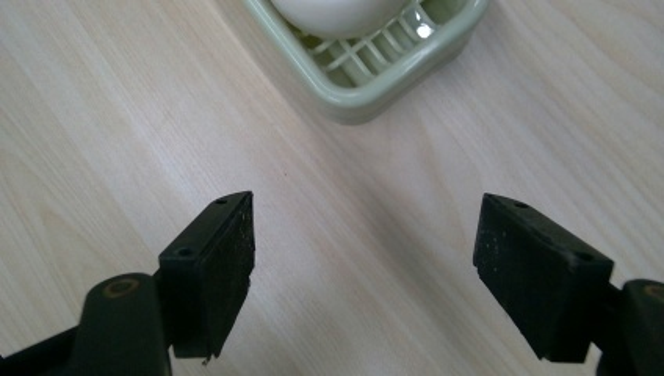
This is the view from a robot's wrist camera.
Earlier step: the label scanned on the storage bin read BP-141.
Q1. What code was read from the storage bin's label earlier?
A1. The code read from the storage bin's label was BP-141.

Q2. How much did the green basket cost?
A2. I can't tell what the green basket cost from the photo.

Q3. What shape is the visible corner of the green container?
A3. The visible corner of the green container is rounded.

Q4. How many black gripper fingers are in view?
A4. There are two black gripper fingers in view.

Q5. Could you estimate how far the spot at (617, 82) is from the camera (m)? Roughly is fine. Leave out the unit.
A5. 0.16

